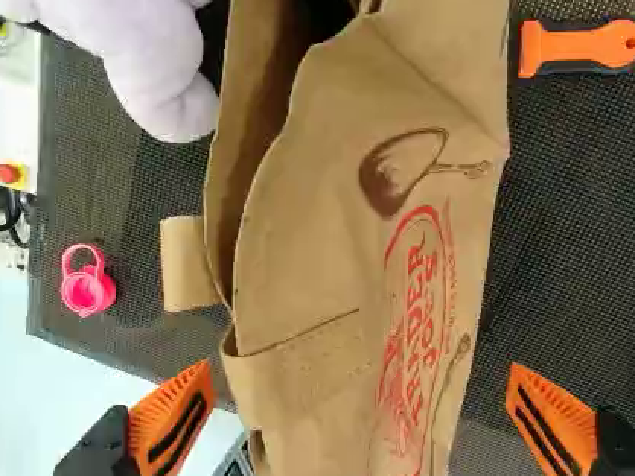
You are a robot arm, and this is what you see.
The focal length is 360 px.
**The spot at (x=3, y=428) is how far from the spot at (x=570, y=318) (inches)?**
~76.6in

**How far off is the spot at (x=533, y=236) from whoever took this picture (inches)?**
~14.0in

**I'd like to know the distance between the spot at (x=620, y=254) and the spot at (x=22, y=464). Report lengths in inches.**
~80.7in

